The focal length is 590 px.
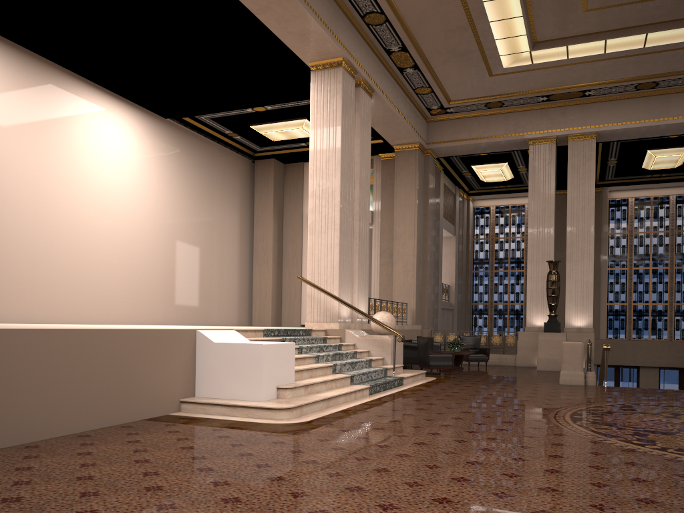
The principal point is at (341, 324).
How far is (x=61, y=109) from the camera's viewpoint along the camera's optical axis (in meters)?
12.3

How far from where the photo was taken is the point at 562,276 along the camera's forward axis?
22423 mm

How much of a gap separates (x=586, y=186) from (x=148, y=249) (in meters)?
11.7

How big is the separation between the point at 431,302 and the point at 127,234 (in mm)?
8916

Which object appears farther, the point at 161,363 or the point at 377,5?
the point at 377,5

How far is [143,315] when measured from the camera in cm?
1467

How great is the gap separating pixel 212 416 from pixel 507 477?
3562 mm

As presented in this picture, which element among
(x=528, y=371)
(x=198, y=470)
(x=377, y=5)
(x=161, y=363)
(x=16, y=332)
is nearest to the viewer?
(x=198, y=470)

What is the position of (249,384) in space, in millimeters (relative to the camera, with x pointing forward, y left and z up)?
(6830, 1074, -700)

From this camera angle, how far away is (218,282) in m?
17.7

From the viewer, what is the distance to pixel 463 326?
77.0 ft

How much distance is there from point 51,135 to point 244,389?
8490 millimetres

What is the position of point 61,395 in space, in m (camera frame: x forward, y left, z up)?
(5.30, 2.52, -0.64)

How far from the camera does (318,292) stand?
11.9 metres

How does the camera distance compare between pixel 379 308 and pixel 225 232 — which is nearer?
pixel 379 308

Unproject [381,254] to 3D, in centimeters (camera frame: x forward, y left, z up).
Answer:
(1815, -120, 213)

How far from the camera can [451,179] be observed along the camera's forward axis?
2107 centimetres

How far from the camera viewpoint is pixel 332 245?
11.7 m

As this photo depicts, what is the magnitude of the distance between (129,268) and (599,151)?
46.1 feet

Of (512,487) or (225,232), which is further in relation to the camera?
(225,232)

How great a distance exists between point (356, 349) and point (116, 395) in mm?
6148

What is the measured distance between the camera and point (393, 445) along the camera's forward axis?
16.8 ft

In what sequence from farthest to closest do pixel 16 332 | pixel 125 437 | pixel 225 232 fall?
pixel 225 232
pixel 125 437
pixel 16 332
